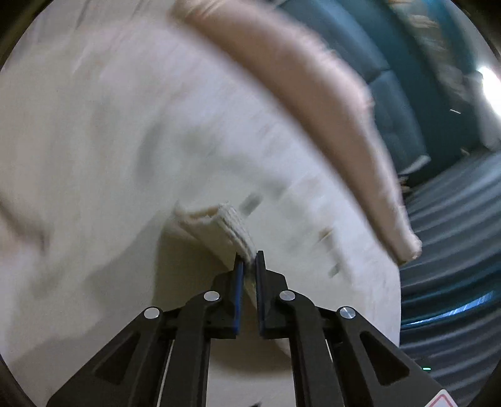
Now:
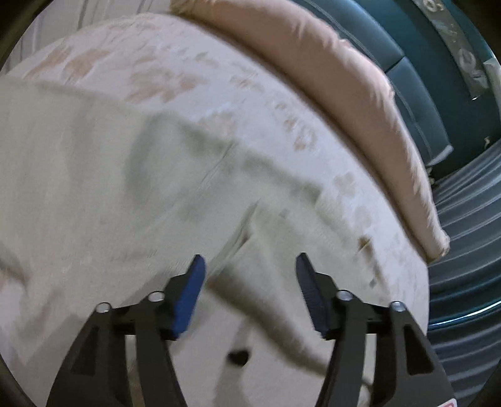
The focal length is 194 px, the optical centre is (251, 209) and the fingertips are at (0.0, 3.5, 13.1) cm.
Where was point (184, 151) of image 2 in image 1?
[176, 147]
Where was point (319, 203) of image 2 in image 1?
[285, 196]
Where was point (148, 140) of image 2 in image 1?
[148, 138]
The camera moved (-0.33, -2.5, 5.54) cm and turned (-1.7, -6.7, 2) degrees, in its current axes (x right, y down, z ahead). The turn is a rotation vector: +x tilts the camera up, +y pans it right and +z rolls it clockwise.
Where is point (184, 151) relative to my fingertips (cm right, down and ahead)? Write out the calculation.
Same point in image 1: (176, 147)
Lens distortion: too large to triangulate
Estimated depth ≈ 17.6 cm
Right of the camera ≈ -6.5 cm
Down from the camera ≈ -5.7 cm
Offset = (right, down, depth) - fingertips = (-6.5, -5.7, 17.6) - (0.0, 3.5, 13.1) = (-6.5, -9.2, 4.5) cm
If I closed now, would that point be between the fingertips? no
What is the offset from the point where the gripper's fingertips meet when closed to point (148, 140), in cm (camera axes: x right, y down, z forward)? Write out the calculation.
Same point in image 1: (148, 138)
Lens distortion: too large to triangulate
Estimated depth ≈ 15.6 cm
Right of the camera ≈ -9.7 cm
Down from the camera ≈ -6.6 cm
Offset = (right, down, depth) - fingertips = (-9.7, -6.6, 15.6) - (0.0, 3.5, 13.1) = (-9.7, -10.1, 2.5) cm
If I closed now, would that point be between the fingertips? no
